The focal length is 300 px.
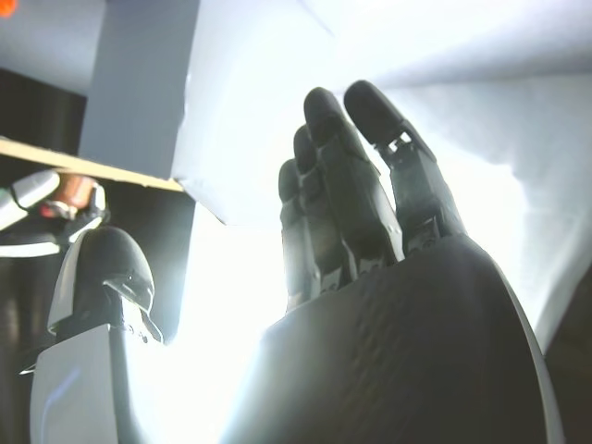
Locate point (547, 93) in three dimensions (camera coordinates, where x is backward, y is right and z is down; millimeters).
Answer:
(-289, 222, -137)

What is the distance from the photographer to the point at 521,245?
0.903 feet

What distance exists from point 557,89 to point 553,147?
6.1 centimetres

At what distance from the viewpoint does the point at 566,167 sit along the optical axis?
26.8 centimetres

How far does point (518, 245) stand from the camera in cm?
27.6

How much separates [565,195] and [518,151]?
0.059 metres

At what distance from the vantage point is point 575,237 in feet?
0.847

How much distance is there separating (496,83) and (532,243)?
17.2 cm

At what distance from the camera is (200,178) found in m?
0.205

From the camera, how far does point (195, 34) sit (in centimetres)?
18.7

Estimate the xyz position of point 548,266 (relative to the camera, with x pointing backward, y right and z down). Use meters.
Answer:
(-0.263, 0.202, 0.027)

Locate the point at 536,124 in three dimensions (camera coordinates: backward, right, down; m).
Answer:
(-0.288, 0.210, -0.107)

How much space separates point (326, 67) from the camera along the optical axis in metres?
0.294

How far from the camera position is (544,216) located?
0.269m

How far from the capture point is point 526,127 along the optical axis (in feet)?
0.957
